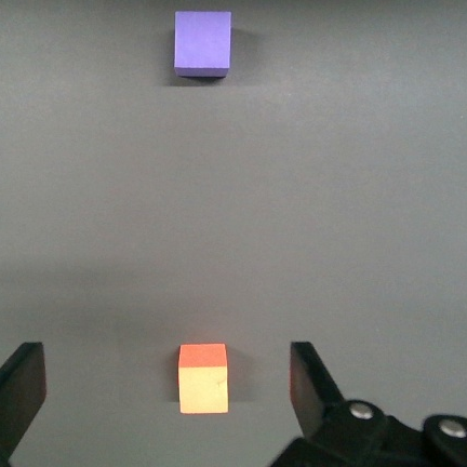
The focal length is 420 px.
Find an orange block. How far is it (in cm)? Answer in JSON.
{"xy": [201, 361], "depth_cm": 52.8}
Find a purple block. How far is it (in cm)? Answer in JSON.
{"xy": [201, 31], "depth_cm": 46.3}
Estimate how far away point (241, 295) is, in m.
0.563
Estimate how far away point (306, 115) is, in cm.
52.6
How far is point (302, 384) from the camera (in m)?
0.134
